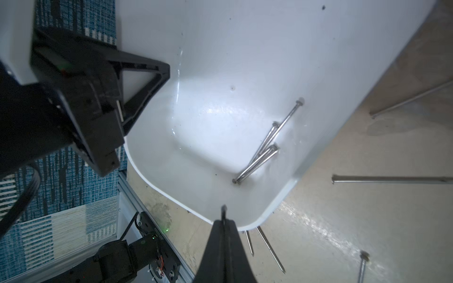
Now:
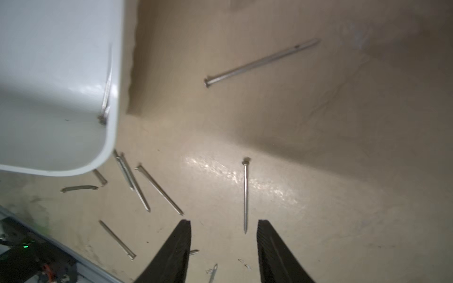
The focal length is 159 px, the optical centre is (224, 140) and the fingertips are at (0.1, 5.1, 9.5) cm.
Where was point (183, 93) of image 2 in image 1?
[307, 180]
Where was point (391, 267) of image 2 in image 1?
out of view
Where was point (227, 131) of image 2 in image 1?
[345, 221]
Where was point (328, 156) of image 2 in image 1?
out of view
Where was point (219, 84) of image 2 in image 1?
[345, 184]
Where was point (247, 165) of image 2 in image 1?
[366, 261]
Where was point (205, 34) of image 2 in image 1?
[337, 145]
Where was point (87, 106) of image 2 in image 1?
[231, 169]
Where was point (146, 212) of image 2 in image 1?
[250, 254]
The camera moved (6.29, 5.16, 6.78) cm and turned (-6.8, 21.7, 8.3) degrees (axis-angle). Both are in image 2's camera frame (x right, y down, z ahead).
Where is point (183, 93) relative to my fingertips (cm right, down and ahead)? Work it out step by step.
Match in image 1: (307, 180)
Lens distortion: small
Without the rotation = (307, 180) rotated by (6.8, -21.7, -8.3) degrees = (243, 150)
Disparity in x = 243 - 183 = 60 px
Pixels from centre = 243 - 224 = 19 px
Depth = (focal length * move right - pixels from centre * move ahead) / disparity = (159 * 6.29 - 19 * 6.78) / 60 = (1000.11 - 128.82) / 60 = 871.29 / 60 = 14.5 cm
Right of the camera ~ -3.7 cm
Down from the camera ~ -4.0 cm
From the fingertips = (right, down, depth) - fingertips = (-3.7, -4.0, 14.5) - (0.1, 5.1, 9.5) = (-3.8, -9.1, 5.0) cm
Would closing now pinch that exact spot? no
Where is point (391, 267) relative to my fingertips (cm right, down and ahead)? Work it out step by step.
Match in image 1: out of view, so can't triangulate
Depth by eye ~ 13.0 cm
Right of the camera ~ 13.7 cm
Down from the camera ~ 9.7 cm
From the fingertips = (right, down, depth) - fingertips = (13.7, 9.7, 13.0) - (0.1, 5.1, 9.5) = (13.6, 4.6, 3.5) cm
Would closing now pinch that exact spot? no
